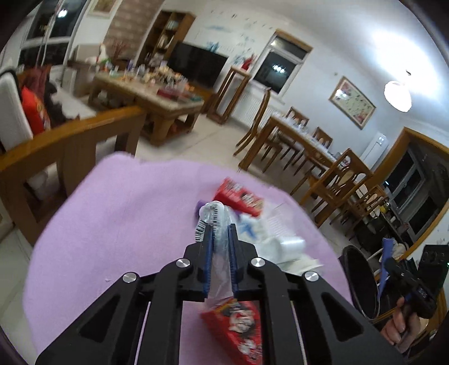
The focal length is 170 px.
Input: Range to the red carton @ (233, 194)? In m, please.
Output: 0.312 m
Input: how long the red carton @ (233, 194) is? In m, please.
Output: 0.090 m
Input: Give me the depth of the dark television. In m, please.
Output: 2.841 m
